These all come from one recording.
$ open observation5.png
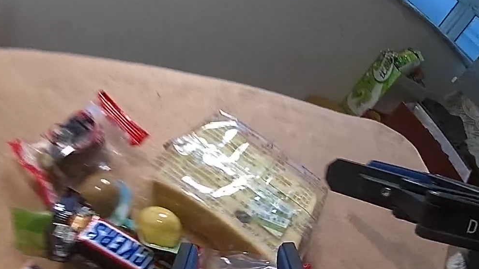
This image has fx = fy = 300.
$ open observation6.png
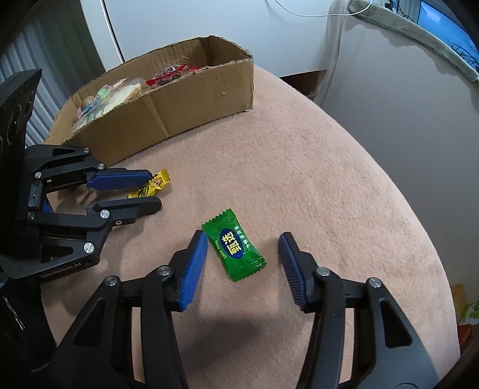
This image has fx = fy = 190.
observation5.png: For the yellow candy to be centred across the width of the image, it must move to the right.
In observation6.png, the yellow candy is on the left.
